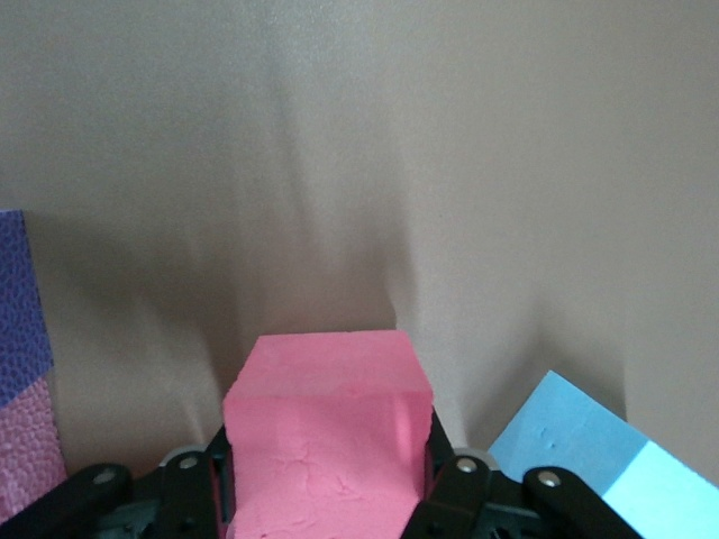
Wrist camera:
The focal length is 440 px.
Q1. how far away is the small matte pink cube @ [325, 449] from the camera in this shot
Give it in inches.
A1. around 5 inches

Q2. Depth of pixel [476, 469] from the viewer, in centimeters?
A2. around 11 centimeters

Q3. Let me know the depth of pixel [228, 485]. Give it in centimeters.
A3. around 12 centimeters

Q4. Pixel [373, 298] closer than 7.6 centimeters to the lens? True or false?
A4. false

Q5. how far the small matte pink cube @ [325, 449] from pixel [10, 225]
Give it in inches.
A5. around 5 inches

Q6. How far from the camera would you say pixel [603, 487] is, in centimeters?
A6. around 15 centimeters

